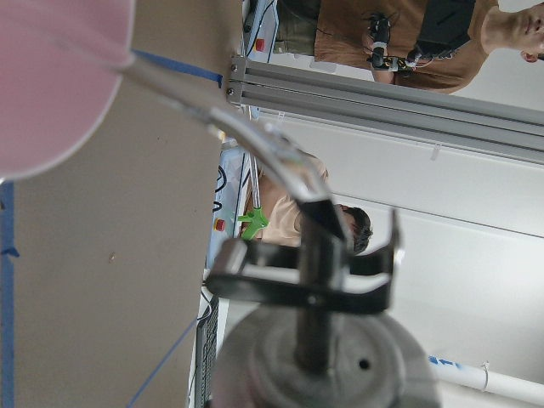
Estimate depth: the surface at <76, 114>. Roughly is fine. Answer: 0.10 m, roughly.
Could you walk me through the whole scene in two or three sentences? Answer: This is a sideways view of a workspace, with a blurry curved metallic piece close to the camera and a rounded pink object in the corner. A tan surface with strips of blue tape fills one side. Beyond a grey metal rail there are two people and a white wall.
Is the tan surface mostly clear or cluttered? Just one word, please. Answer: Clear
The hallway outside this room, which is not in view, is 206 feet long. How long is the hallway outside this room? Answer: 206 feet
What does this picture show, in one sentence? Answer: It shows a close, sideways view of a metallic tool-like object and a pink rounded object over a tan surface, with two people in the background.
